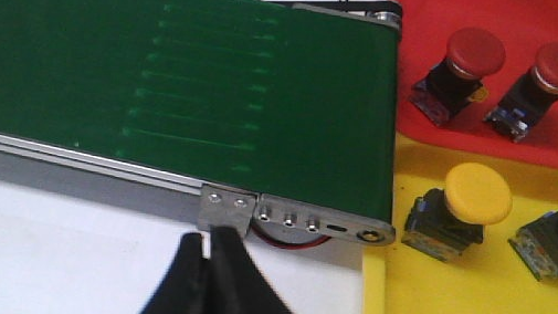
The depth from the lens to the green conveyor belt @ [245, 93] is 347 mm.
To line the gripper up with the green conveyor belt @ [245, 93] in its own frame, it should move 22 mm to the right and 32 mm down.
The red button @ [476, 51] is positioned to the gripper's right.
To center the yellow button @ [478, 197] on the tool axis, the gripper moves 151 mm to the right and 76 mm down.
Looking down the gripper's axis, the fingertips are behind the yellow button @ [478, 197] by 179 mm.
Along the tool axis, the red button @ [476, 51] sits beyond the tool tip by 259 mm.
